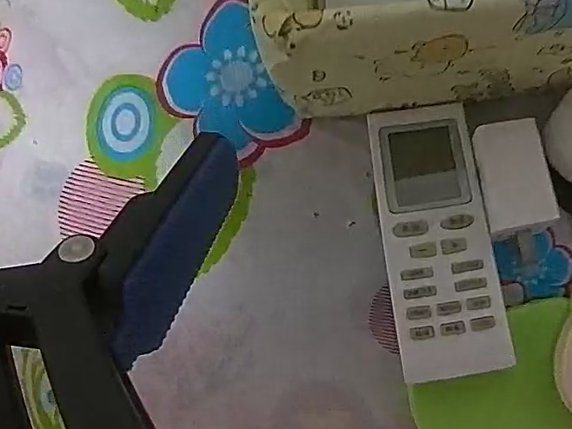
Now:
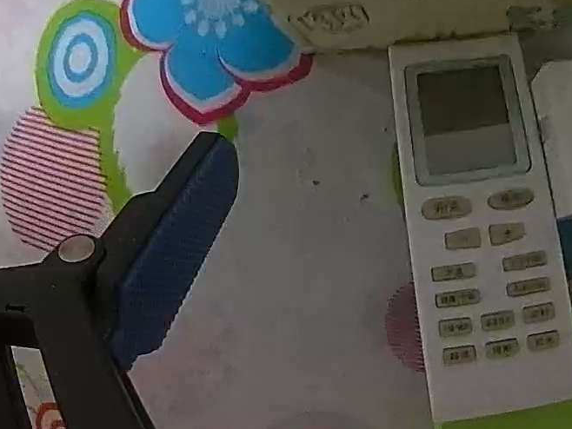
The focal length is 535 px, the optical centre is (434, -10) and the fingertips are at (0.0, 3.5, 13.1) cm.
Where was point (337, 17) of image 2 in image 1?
[330, 96]
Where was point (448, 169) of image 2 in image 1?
[412, 201]
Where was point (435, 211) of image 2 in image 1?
[403, 231]
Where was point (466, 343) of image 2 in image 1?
[426, 324]
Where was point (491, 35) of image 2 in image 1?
[442, 104]
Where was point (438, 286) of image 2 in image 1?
[406, 283]
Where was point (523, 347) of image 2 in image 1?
[468, 328]
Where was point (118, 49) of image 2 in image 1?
[158, 116]
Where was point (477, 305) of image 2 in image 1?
[434, 297]
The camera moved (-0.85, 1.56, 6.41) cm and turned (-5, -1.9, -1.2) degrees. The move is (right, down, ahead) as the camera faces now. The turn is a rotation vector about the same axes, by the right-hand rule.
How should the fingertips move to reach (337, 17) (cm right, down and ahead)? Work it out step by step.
Match in image 1: (330, 96)
Lens distortion: too large to triangulate
Estimated depth: about 15.1 cm
Right of the camera = (x - centre x) * depth / focal length = (337 - 434) * 15.1 / 535 = -2.7 cm
Down from the camera = (y - centre y) * depth / focal length = (17 - (-10)) * 15.1 / 535 = 0.8 cm
Offset = (right, down, depth) - fingertips = (-2.7, 0.8, 15.1) - (0.0, 3.5, 13.1) = (-2.7, -2.7, 2.0) cm
Would the fingertips close on that exact spot? no
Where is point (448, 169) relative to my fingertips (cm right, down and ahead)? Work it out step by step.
Match in image 1: (412, 201)
Lens distortion: too large to triangulate
Estimated depth: about 15.3 cm
Right of the camera: about 0.4 cm
Down from the camera: about 5.3 cm
Offset = (right, down, depth) - fingertips = (0.4, 5.3, 15.3) - (0.0, 3.5, 13.1) = (0.4, 1.8, 2.2) cm
Would the fingertips close on that exact spot? no
